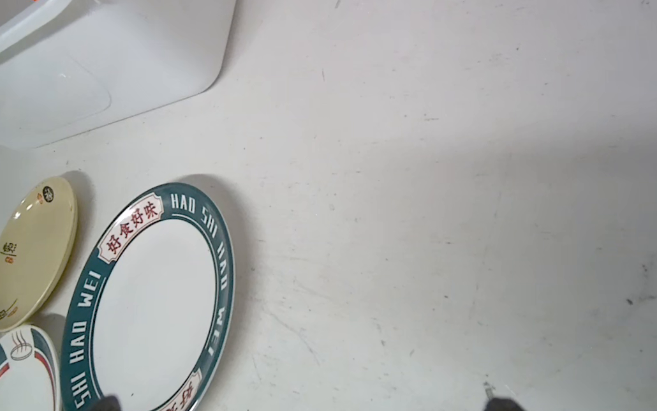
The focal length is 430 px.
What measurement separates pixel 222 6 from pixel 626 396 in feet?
1.19

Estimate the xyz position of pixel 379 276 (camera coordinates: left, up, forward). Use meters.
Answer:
(-0.027, -0.036, 0.245)

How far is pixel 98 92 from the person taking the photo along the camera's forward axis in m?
0.37

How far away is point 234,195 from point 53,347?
0.20 m

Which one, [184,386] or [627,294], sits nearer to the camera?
[627,294]

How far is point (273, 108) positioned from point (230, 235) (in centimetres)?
10.4

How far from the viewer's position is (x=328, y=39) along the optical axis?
1.071ft

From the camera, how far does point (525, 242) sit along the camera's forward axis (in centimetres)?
21.4

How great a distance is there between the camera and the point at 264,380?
0.851ft

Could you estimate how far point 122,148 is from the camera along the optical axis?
42.3 cm

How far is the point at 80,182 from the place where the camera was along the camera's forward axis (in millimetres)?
444

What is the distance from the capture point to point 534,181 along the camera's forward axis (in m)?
0.22

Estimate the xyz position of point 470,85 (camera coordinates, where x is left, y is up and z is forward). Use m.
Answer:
(-0.082, 0.067, 0.256)

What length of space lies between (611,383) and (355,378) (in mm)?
111

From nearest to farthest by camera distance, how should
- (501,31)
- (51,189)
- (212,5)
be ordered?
(501,31) < (212,5) < (51,189)

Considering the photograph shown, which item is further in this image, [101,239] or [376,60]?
[101,239]

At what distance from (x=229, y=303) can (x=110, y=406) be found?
0.17m

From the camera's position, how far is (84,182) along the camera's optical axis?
0.44 meters

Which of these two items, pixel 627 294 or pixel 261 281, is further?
pixel 261 281

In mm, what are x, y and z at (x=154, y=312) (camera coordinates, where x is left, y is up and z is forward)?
(132, -74, 319)

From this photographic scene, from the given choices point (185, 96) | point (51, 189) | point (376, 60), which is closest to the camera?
point (376, 60)

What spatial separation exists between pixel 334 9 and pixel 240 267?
0.656 ft

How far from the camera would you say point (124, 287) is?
34.3 centimetres
